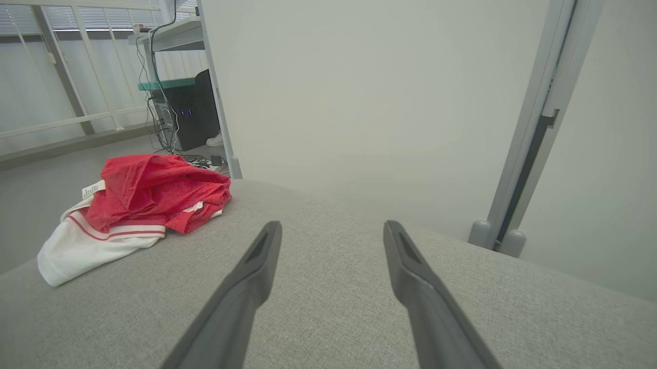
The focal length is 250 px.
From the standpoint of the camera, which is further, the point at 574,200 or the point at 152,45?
the point at 152,45

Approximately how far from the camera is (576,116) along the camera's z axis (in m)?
0.433

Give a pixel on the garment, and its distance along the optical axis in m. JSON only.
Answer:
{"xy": [149, 200], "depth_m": 0.349}

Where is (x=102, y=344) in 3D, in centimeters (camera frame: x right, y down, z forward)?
(-20.5, 12.8, 22.2)

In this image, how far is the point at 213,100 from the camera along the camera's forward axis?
6.372 ft

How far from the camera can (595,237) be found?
1.591 ft

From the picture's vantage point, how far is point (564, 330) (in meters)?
0.216

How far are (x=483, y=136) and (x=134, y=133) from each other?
342.9cm

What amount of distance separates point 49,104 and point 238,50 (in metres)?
2.553

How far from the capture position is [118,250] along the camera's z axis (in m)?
0.327

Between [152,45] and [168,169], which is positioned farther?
[152,45]

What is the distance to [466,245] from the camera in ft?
1.143

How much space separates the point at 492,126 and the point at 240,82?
0.807m

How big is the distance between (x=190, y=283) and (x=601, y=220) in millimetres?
713

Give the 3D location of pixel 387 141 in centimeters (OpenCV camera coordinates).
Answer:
(15.8, -16.9, 66.9)

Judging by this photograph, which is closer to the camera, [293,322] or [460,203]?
[293,322]

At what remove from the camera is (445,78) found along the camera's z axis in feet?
1.748

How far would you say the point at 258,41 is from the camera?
780mm
